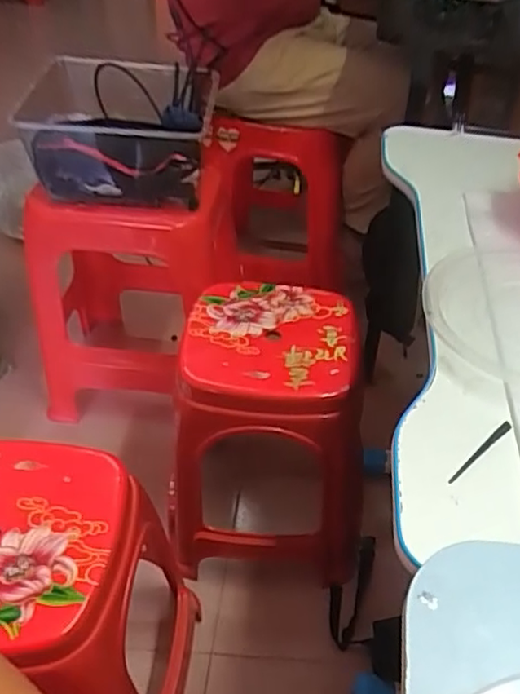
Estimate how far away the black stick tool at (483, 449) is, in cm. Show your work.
Edge pixels: (448, 481), (510, 423)
Physical size across the line of sight ≈ 7.0 cm
Apparent size = √((510 - 448)² + (481 - 423)²) = 85 px
Focal length ≈ 620 px
Depth = focal length × physical size / apparent size = 620 × 7.0 / 85 = 51.1 cm
